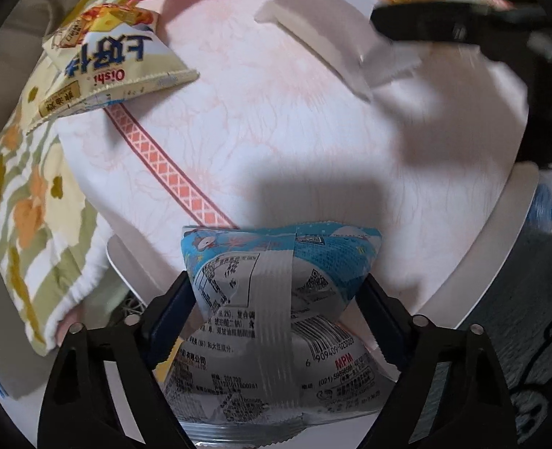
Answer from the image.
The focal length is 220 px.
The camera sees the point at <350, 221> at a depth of 13.0 centimeters.
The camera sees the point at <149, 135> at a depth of 13.4 centimeters.
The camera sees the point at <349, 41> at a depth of 9.1 centimeters.
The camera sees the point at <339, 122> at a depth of 12.3 centimeters.
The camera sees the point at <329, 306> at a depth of 8.8 centimeters.
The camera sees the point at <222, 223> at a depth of 13.7 centimeters.
